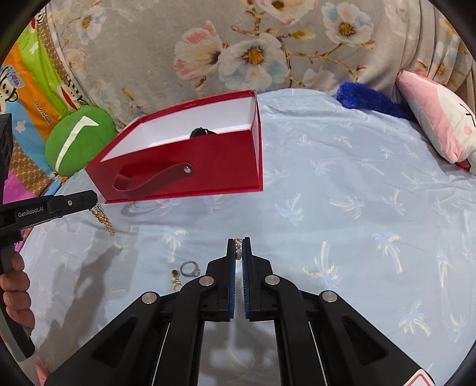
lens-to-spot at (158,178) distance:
24.0 cm
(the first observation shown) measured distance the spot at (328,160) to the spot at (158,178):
27.4 cm
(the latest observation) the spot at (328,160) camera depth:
28.7 cm
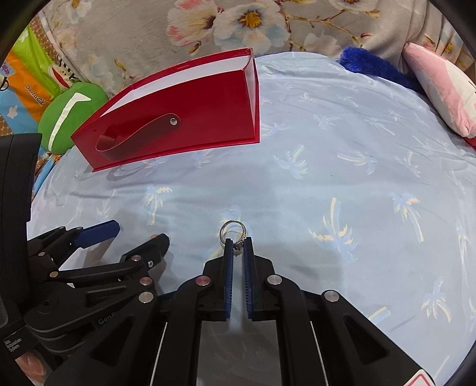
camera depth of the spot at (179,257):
14.2 cm
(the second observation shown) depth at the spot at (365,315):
8.6 cm
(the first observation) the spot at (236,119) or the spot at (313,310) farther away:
the spot at (236,119)
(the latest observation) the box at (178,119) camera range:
19.9 cm
